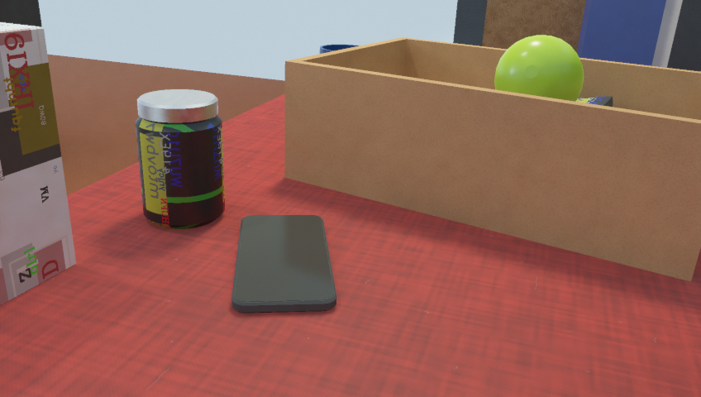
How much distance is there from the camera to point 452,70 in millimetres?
772

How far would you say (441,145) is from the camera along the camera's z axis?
53.8cm

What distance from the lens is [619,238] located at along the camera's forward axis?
1.587 feet

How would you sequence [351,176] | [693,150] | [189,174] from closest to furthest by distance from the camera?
[693,150] < [189,174] < [351,176]

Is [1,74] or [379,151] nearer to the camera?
[1,74]

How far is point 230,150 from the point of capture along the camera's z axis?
0.717m

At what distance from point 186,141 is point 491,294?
25.9 centimetres

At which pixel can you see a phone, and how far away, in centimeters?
[283, 265], 44.4 centimeters

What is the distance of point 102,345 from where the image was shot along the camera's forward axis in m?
0.361

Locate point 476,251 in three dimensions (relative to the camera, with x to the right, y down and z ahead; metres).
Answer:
(0.102, 0.043, 0.499)

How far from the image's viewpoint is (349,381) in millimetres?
341

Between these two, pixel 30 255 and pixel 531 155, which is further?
pixel 531 155

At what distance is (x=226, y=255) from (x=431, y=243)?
167mm

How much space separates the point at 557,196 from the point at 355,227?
0.554ft

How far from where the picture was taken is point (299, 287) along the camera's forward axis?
0.417m

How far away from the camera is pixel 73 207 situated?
1.789 feet

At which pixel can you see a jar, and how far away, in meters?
(180,158), 0.484 meters

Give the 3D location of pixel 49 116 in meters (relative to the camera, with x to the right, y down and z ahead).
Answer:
(-0.198, -0.054, 0.403)

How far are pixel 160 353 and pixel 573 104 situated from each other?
344 mm
